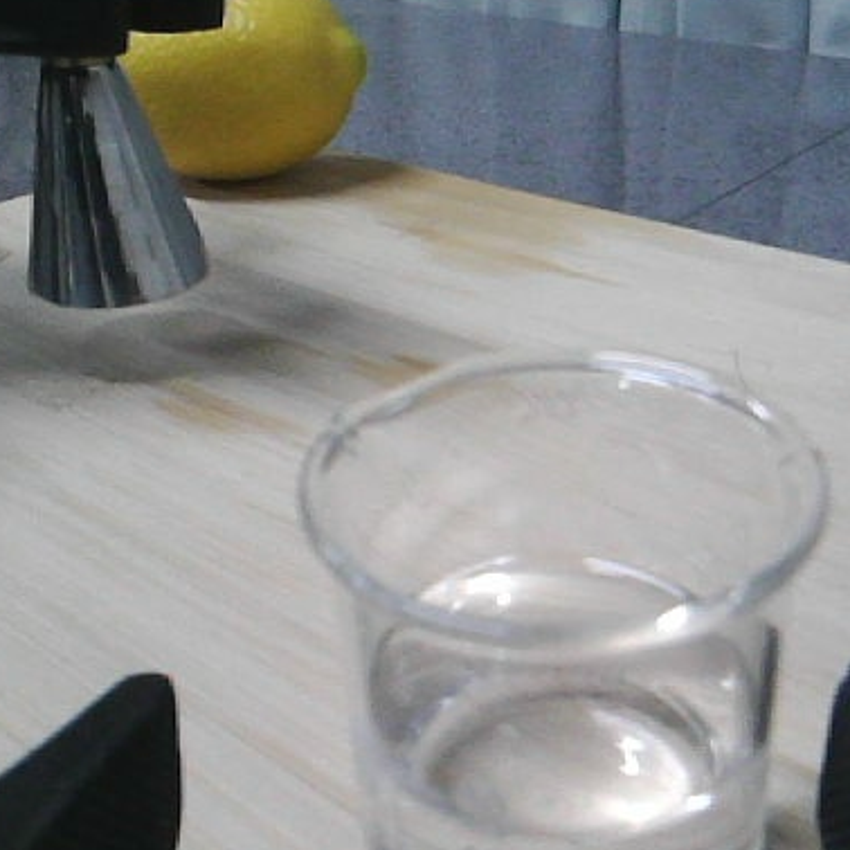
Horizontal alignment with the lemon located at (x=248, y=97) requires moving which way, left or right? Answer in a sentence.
For alignment with the lemon located at (x=248, y=97), the direction of travel is left.

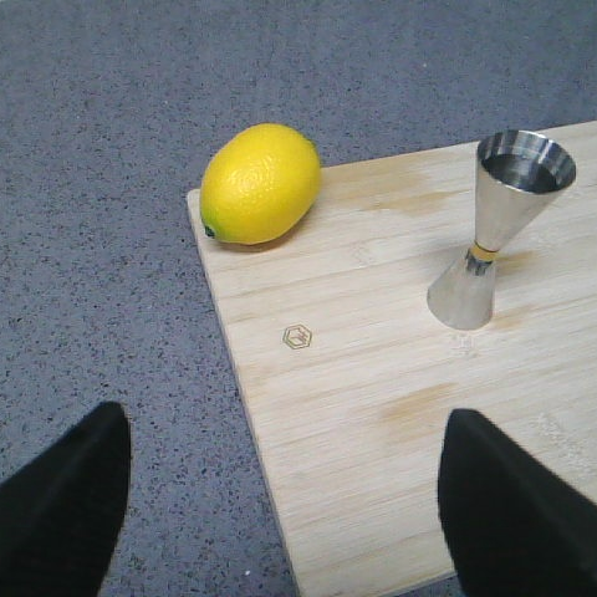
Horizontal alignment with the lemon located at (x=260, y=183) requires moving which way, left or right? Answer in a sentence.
For alignment with the lemon located at (x=260, y=183), the direction of travel is left.

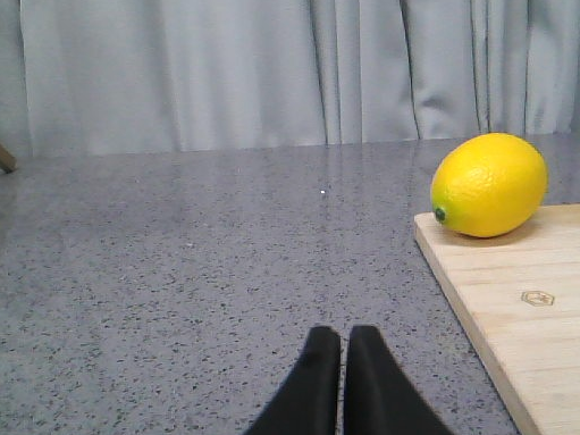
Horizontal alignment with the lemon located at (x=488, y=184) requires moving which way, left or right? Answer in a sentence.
For alignment with the lemon located at (x=488, y=184), the direction of travel is right.

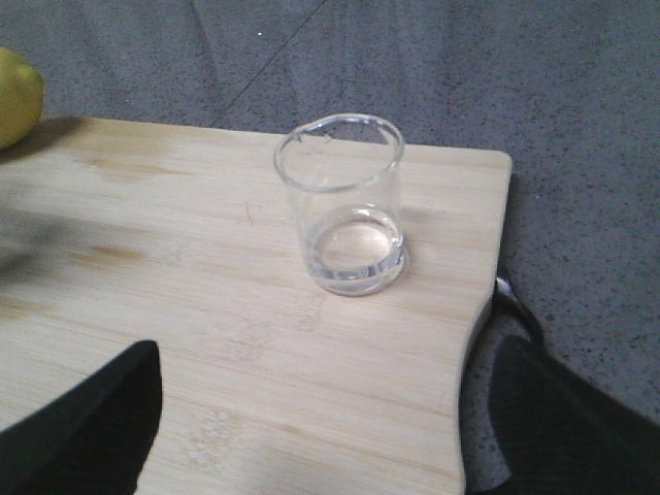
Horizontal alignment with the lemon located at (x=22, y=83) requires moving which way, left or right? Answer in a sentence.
For alignment with the lemon located at (x=22, y=83), the direction of travel is left.

